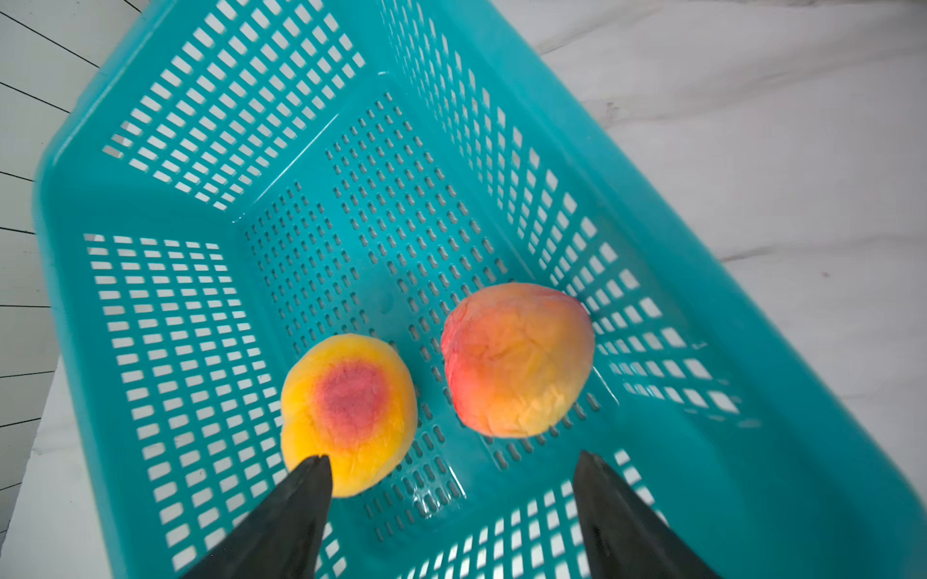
Question: I'm about to grab the pink-orange peach at pixel (x=516, y=358). How wide is it?
Answer: 6.8 centimeters

Question: Between the pink-orange peach at pixel (x=516, y=358) and the basket at pixel (x=150, y=311), which is further from where the shot was taken?
Answer: the basket

Question: What's the as-the-crow-flies distance from the basket at pixel (x=150, y=311) to the pink-orange peach at pixel (x=516, y=358)?
Answer: 23.7 centimeters

